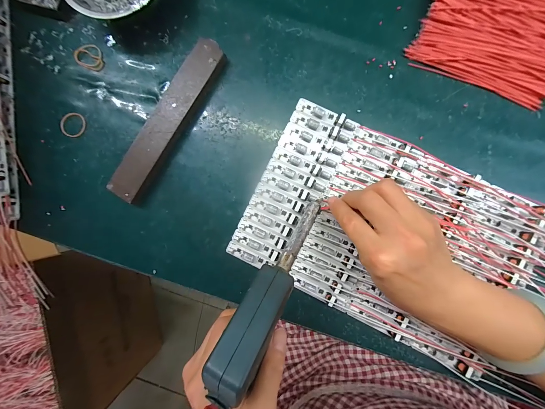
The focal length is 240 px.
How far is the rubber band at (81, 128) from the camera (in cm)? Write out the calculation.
Edges: (59, 125), (86, 125)
Real size: about 3.2 cm
Size in the image = 86 - 59 = 27 px
Depth = focal length * real size / size in the image = 240 * 3.2 / 27 = 28.4 cm
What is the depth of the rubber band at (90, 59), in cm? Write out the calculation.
Edges: (73, 57), (103, 57)
Real size: about 3.5 cm
Size in the image = 103 - 73 = 30 px
Depth = focal length * real size / size in the image = 240 * 3.5 / 30 = 28.0 cm
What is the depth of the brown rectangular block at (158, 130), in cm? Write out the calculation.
Edges: (217, 43), (119, 198)
Real size: about 20.6 cm
Size in the image = sqrt((217 - 119)^2 + (198 - 43)^2) = 183 px
Depth = focal length * real size / size in the image = 240 * 20.6 / 183 = 27.0 cm
